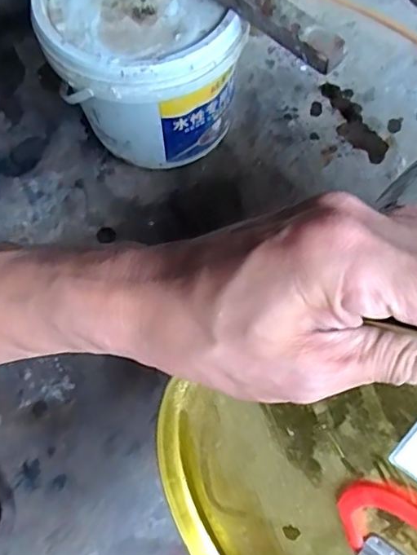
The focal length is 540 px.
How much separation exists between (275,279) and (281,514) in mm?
171

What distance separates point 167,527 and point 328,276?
433 mm

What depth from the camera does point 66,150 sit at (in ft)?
2.136

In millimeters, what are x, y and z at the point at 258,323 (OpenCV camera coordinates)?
(16, 14, 168)

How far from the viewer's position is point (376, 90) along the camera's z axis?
2.158 ft

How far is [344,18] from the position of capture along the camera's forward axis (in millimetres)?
692

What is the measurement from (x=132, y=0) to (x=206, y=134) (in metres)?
0.158

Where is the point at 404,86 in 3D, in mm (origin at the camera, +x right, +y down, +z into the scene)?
(244, -238, 655)

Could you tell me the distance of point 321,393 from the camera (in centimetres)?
17.7

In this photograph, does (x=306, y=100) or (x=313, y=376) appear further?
(x=306, y=100)

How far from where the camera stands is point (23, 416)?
0.558 meters

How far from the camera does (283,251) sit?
16.4 cm

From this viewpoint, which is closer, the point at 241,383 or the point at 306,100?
the point at 241,383

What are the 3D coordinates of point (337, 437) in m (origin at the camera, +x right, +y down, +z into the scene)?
(0.056, 0.069, 0.234)

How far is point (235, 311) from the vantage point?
0.169 meters

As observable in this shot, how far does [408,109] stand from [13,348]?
0.581 m

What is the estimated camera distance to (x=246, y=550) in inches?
12.63

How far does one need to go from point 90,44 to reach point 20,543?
18.29 inches

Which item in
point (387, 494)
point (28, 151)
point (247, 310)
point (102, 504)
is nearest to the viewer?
point (247, 310)

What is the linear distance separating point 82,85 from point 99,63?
0.032 m

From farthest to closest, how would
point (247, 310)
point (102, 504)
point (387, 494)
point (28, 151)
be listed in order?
point (28, 151) → point (102, 504) → point (387, 494) → point (247, 310)

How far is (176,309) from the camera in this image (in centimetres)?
18.3
